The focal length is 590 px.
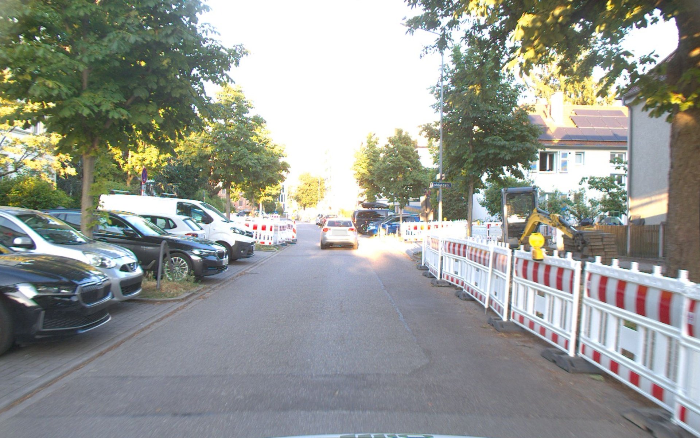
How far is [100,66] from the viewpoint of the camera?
10271 millimetres

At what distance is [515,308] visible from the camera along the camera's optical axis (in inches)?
332

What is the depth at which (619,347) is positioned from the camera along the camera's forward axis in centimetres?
568

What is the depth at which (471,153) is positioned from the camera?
2305cm

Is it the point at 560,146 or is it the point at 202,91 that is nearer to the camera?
the point at 202,91

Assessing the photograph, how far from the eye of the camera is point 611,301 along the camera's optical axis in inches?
229

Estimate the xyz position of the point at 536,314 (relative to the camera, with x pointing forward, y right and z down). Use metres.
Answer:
(7.65, 2.35, 1.22)

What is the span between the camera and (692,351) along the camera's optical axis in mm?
4246

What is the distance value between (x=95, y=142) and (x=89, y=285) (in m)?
5.57

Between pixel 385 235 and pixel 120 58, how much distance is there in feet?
98.2

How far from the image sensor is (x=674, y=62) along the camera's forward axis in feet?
27.4

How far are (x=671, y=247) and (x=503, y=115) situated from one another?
1472 cm

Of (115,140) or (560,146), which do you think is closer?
(115,140)

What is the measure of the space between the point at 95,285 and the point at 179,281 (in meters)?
5.04

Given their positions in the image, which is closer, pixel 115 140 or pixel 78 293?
pixel 78 293

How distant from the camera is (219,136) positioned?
25025 mm

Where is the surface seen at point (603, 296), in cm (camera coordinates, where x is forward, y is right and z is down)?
(607, 255, 80)

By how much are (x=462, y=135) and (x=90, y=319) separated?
19149 millimetres

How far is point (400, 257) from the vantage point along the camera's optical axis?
22.5 m

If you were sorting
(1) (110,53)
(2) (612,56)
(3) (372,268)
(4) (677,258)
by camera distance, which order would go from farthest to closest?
1. (3) (372,268)
2. (1) (110,53)
3. (2) (612,56)
4. (4) (677,258)

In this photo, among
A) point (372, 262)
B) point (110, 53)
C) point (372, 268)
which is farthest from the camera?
point (372, 262)

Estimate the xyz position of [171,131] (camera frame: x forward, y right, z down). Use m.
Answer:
(13.75, -4.29, -1.88)

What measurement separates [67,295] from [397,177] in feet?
115
